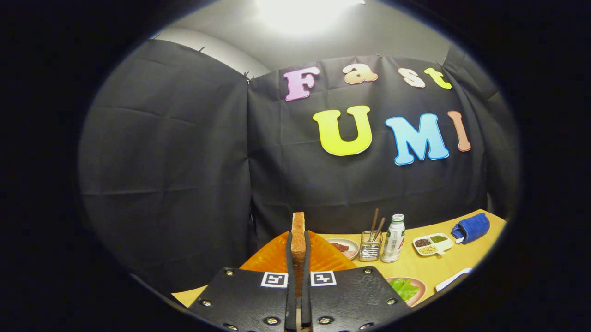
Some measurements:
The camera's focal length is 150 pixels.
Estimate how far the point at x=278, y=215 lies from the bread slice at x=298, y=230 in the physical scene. 765 mm
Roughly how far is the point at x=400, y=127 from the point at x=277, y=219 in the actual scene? 919 mm
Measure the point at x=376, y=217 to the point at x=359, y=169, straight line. 313 mm
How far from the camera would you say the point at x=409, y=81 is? 577 mm
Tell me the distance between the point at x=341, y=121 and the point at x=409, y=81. 599 mm
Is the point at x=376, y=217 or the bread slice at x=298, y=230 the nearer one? the bread slice at x=298, y=230
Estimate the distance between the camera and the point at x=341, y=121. 767 mm
